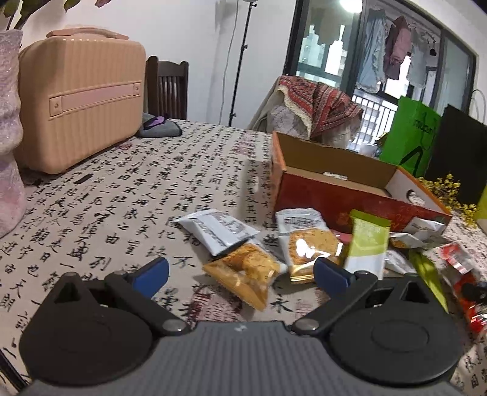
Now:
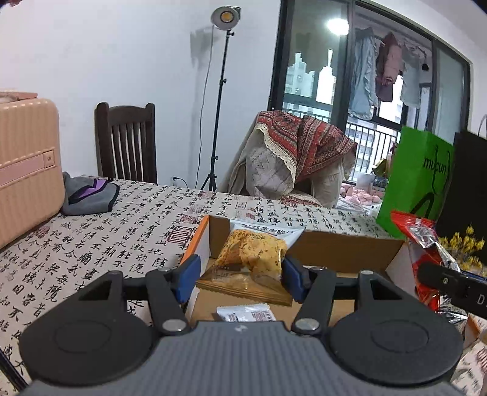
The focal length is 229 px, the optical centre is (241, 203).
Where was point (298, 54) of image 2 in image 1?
[312, 26]
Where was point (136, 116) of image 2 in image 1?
[174, 71]
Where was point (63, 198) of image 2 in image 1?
[140, 123]
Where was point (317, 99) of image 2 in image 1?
[326, 70]
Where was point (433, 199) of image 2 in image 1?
[422, 152]
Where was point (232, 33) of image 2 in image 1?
[254, 4]
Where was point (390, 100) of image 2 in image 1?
[397, 78]
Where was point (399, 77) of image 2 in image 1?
[407, 57]
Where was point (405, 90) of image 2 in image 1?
[412, 70]
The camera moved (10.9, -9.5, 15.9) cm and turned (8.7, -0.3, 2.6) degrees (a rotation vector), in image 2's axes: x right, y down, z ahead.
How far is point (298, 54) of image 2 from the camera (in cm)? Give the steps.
Same point in image 1: (312, 26)
Lens distortion: too large to triangulate
Estimated depth: about 164.1 cm
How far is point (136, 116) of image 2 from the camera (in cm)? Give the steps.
Same point in image 1: (174, 71)
Lens distortion: too large to triangulate
Estimated depth: about 84.6 cm
